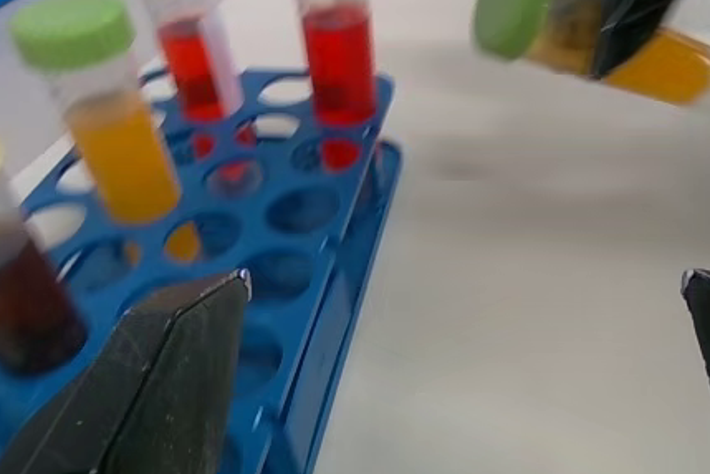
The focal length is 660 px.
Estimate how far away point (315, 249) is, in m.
0.22
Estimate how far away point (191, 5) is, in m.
0.26
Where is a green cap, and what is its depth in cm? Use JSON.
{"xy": [78, 29], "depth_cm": 19.2}
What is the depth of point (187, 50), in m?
0.27
